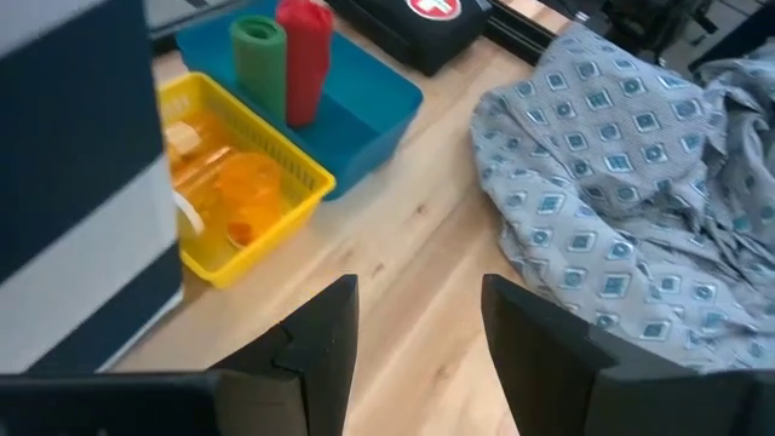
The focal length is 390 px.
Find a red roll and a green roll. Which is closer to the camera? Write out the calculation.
Red roll: at (306, 55), depth ≈ 31.8 cm
Green roll: at (258, 51), depth ≈ 28.1 cm
Comparison: 28.1 < 31.8
Closer to the camera: green roll
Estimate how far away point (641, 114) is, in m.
0.329
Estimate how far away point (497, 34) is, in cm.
55.5
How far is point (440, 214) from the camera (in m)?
0.367
